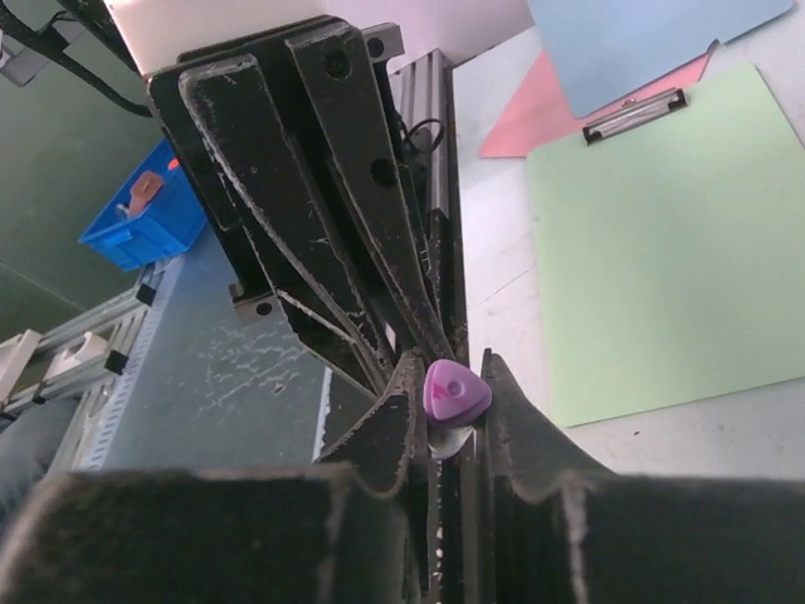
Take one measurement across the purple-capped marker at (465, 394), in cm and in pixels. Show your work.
Physical size ≈ 1.3 cm
Endpoints: (424, 394), (491, 394)
Size in the image = 491 - 424 = 67 px
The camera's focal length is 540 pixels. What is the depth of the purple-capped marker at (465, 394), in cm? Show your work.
Depth = focal length × physical size / size in the image = 540 × 1.3 / 67 = 10.5 cm
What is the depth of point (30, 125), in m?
1.29
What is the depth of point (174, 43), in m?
0.15
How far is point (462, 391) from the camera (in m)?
0.11
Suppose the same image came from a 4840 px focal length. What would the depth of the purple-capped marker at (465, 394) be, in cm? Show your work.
Depth = focal length × physical size / size in the image = 4840 × 1.3 / 67 = 93.9 cm
